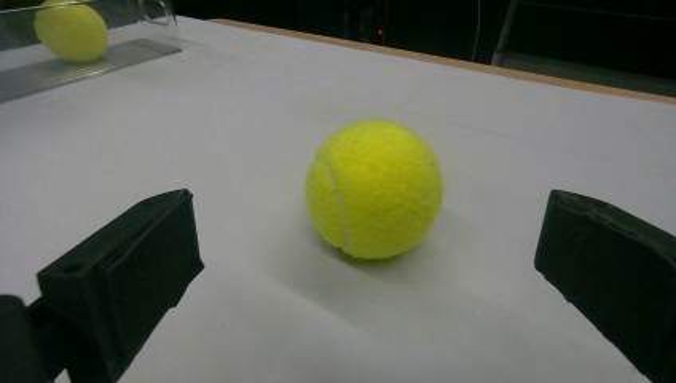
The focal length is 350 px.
Judge whether the spot at (249, 101) lies more than 400mm away from the camera. (Y/N)
Answer:
N
How far from the camera would you say the spot at (268, 308) is in mm? A rough figure will do. Just the number.
Answer:
154
Quick one: depth of the spot at (654, 363) in mm? A rough figure will do. Just the number.
Answer:
66
Please tell me the depth of the spot at (177, 109) as seen from the camera. (Unit: mm) A rough figure will do. Just the number.
Answer:
315
